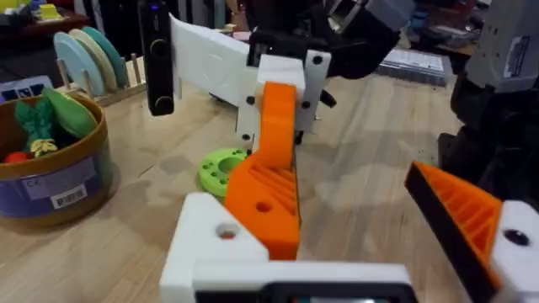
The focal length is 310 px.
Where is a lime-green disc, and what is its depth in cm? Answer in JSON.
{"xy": [221, 168], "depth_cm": 42.5}
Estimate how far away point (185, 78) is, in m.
0.32
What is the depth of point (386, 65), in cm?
79.1
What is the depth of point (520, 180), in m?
0.38
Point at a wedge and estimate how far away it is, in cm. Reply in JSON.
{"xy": [271, 182], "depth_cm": 17.2}
